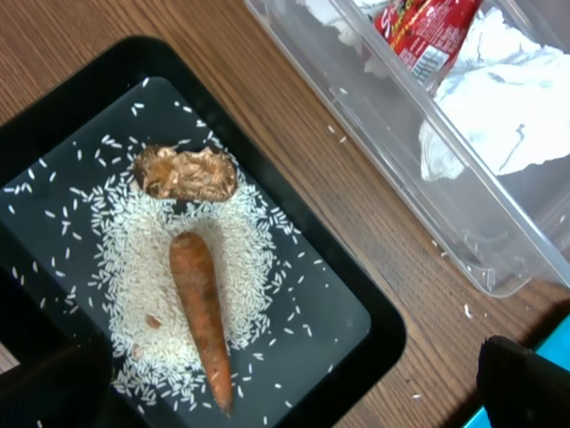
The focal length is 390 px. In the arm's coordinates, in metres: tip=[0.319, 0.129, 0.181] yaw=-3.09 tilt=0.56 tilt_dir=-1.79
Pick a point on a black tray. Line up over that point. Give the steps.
Black tray: pixel (70, 114)
Going straight down, the gripper lands at: (253, 284)
Error right in the picture ≈ -0.122 m
Error up in the picture ≈ 0.111 m
Picture right, in the arm's axes = (cos(yaw), sin(yaw)) = (cos(-3.09), sin(-3.09)) = (-0.999, -0.052)
Picture up, in the arm's axes = (-sin(yaw), cos(yaw)) = (0.052, -0.999)
Move = error right * picture right + error up * picture up = -0.122 * (-0.999, -0.052) + 0.111 * (0.052, -0.999) = (0.128, -0.105) m
Target = tip + move = (0.319, 0.129) + (0.128, -0.105) = (0.447, 0.024) m
Distance to move = sqrt(0.128^2 + (-0.105)^2) = 0.166 m
Lined up already (within 0.02 m)? 0.166 >= 0.02, so no
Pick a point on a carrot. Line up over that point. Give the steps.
Carrot: pixel (191, 262)
Going straight down, the gripper lands at: (253, 284)
Error right in the picture ≈ -0.040 m
Error up in the picture ≈ 0.017 m
Picture right, in the arm's axes = (cos(yaw), sin(yaw)) = (cos(-3.09), sin(-3.09)) = (-0.999, -0.052)
Picture up, in the arm's axes = (-sin(yaw), cos(yaw)) = (0.052, -0.999)
Move = error right * picture right + error up * picture up = -0.040 * (-0.999, -0.052) + 0.017 * (0.052, -0.999) = (0.041, -0.015) m
Target = tip + move = (0.319, 0.129) + (0.041, -0.015) = (0.360, 0.114) m
Distance to move = sqrt(0.041^2 + (-0.015)^2) = 0.044 m
Lined up already (within 0.02 m)? 0.044 >= 0.02, so no
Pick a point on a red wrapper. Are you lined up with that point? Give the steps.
Red wrapper: pixel (423, 25)
Going straight down, the gripper lands at: (253, 284)
Error right in the picture ≈ 0.119 m
Error up in the picture ≈ 0.189 m
Picture right, in the arm's axes = (cos(yaw), sin(yaw)) = (cos(-3.09), sin(-3.09)) = (-0.999, -0.052)
Picture up, in the arm's axes = (-sin(yaw), cos(yaw)) = (0.052, -0.999)
Move = error right * picture right + error up * picture up = 0.119 * (-0.999, -0.052) + 0.189 * (0.052, -0.999) = (-0.109, -0.195) m
Target = tip + move = (0.319, 0.129) + (-0.109, -0.195) = (0.210, -0.066) m
Distance to move = sqrt((-0.109)^2 + (-0.195)^2) = 0.223 m
Lined up (within 0.02 m)? 0.223 >= 0.02, so no
